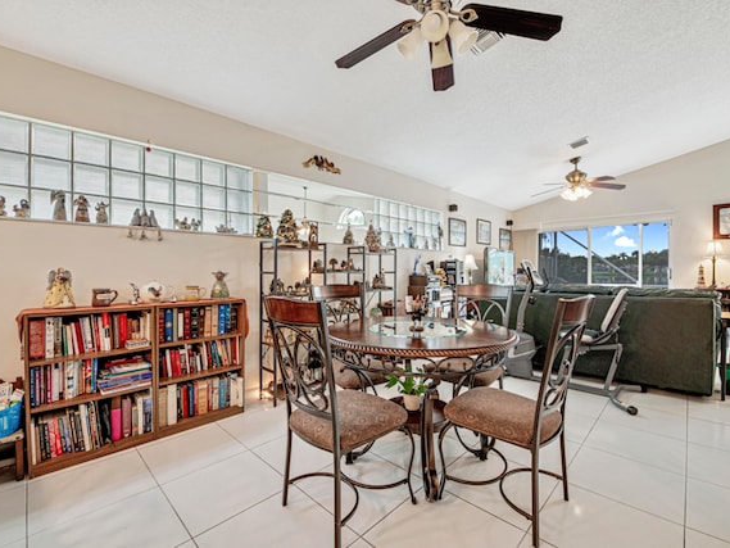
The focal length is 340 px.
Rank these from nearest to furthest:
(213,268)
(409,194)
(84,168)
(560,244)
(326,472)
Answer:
(326,472)
(84,168)
(213,268)
(409,194)
(560,244)

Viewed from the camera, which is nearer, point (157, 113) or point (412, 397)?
point (412, 397)

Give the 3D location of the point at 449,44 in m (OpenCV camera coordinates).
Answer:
(0.49, -1.31, 1.94)

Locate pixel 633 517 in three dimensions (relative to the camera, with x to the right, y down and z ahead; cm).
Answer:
(125, 113, 156)

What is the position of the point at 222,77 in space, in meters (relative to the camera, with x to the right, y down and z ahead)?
(-1.04, -1.44, 2.53)

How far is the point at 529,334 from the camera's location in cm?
367

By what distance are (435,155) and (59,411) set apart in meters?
4.31

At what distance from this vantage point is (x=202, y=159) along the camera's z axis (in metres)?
2.94

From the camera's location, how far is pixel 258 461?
6.91ft

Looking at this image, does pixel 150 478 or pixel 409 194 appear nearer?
pixel 150 478

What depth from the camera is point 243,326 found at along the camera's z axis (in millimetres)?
2784

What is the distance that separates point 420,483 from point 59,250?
2.67 meters

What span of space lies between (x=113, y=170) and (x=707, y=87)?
578cm

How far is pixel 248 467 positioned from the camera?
6.69 ft

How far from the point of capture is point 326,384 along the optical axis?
1.59 m

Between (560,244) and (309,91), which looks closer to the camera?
(309,91)

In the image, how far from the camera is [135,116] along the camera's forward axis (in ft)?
8.38

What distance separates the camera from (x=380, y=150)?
4039mm

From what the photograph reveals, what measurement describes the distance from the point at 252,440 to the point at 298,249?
1.67 metres

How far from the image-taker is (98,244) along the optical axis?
7.95 ft

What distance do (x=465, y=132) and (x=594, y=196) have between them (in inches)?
174

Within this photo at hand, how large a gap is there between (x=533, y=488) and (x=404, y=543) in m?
0.59

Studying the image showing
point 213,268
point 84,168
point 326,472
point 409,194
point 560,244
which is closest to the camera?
point 326,472
